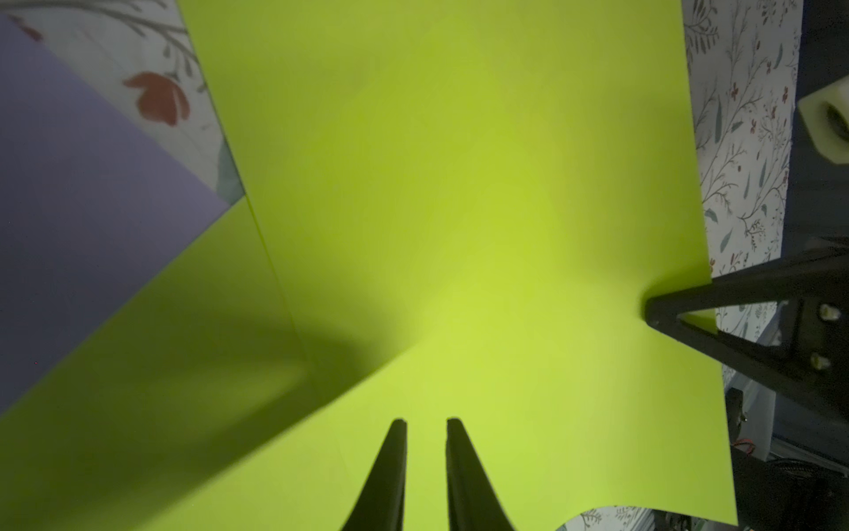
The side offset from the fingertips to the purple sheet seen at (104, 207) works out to 7.8 cm to the left.
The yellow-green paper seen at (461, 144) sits 9.7 cm from the gripper's fingertips.
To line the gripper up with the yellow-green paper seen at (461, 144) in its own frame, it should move 1.4 cm to the right and 7.5 cm up.
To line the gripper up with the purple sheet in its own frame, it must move 6.7 cm up.
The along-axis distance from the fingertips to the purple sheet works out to 0.8 cm.
